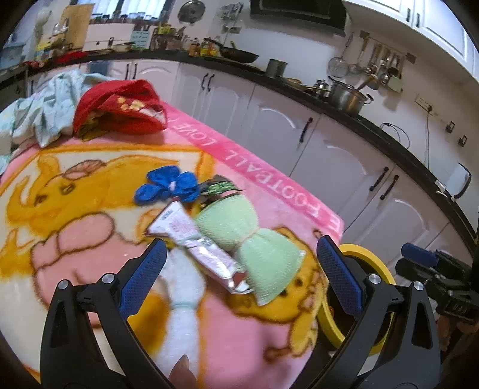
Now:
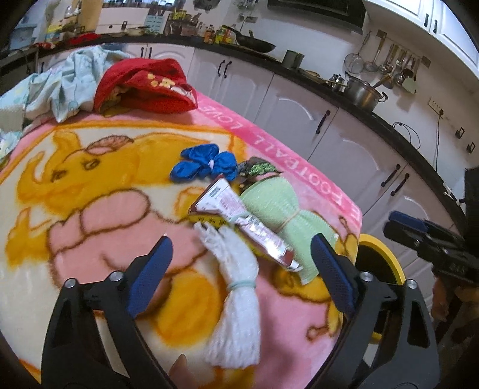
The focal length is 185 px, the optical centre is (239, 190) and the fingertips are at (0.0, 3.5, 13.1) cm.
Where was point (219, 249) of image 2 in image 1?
[166, 270]
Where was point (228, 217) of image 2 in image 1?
[177, 239]
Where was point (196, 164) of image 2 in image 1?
[157, 187]
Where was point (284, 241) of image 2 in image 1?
[236, 262]
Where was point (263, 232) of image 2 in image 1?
[213, 253]
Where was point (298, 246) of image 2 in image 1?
[252, 266]
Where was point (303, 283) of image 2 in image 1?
[260, 304]
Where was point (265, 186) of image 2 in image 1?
[220, 206]
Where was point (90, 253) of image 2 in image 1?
[64, 270]
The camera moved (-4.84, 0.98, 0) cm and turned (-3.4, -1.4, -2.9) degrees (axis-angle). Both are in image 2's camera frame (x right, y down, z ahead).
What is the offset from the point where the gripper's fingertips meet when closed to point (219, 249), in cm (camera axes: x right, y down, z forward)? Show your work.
Same point in image 1: (166, 270)
Lens distortion: too large to triangulate
Depth by eye: about 14.8 cm
Right of the camera: about -1.7 cm
Down from the camera: about 5.0 cm
Offset = (right, down, depth) - fingertips = (-1.7, 5.0, 14.8) - (0.0, 3.5, 13.1) = (-1.7, 1.5, 1.7) cm
Between the fingers? no
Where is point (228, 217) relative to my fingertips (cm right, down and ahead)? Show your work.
Same point in image 1: (177, 239)
Lens distortion: too large to triangulate
Depth by eye: about 17.4 cm
Right of the camera = (x - centre x) * depth / focal length = (228 - 239) * 17.4 / 185 = -1.0 cm
Down from the camera = (y - centre y) * depth / focal length = (217 - 190) * 17.4 / 185 = 2.5 cm
Offset = (right, down, depth) - fingertips = (-1.0, 2.5, 17.4) - (0.0, 3.5, 13.1) = (-1.0, -1.0, 4.3) cm
Between the fingers? no
